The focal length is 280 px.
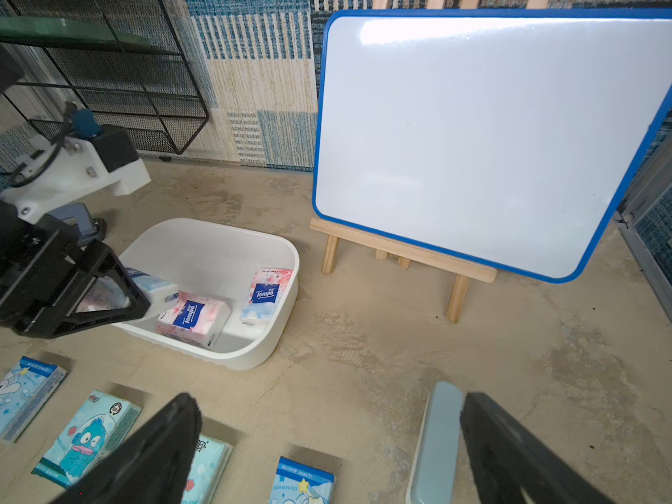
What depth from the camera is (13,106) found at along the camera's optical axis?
1.952ft

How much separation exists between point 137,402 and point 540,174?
483mm

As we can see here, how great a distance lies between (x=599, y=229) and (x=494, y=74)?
16.4 centimetres

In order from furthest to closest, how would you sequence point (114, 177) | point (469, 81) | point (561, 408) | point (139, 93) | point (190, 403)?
point (139, 93)
point (561, 408)
point (469, 81)
point (114, 177)
point (190, 403)

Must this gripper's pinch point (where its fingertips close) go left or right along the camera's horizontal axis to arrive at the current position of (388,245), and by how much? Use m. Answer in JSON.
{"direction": "right", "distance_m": 0.064}

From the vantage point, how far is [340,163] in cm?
34.4

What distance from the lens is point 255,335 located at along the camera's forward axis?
36.5cm

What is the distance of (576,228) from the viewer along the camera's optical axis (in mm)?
273

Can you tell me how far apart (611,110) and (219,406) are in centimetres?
45.4

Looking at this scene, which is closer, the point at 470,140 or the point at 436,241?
the point at 470,140

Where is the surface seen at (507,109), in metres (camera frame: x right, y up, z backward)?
(0.156, 0.121, -0.260)

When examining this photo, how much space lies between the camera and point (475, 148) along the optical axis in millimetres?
282

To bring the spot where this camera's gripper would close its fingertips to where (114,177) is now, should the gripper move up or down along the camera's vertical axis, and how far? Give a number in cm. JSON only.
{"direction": "up", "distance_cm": 10.6}

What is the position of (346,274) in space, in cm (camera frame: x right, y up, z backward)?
(1.5, -3.0, -42.4)

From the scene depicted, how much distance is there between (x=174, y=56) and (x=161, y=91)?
0.277 feet

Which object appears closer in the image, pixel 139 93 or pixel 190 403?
pixel 190 403

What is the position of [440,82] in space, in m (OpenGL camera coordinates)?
(0.100, 0.152, -0.273)

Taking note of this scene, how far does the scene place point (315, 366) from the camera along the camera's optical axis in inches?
13.41

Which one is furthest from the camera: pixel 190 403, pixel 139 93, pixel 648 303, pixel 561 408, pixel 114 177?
pixel 139 93

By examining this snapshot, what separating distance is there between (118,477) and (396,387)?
0.986 ft

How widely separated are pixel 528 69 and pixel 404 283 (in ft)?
0.85

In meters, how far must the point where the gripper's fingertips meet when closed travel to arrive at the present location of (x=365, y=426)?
0.24

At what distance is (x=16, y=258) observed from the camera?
18.1cm

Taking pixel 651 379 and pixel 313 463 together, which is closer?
pixel 313 463

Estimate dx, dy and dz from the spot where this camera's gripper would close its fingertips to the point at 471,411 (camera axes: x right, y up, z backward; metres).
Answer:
(0.045, 0.002, 0.004)

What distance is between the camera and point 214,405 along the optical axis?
1.041 feet

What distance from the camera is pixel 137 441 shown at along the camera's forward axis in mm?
71
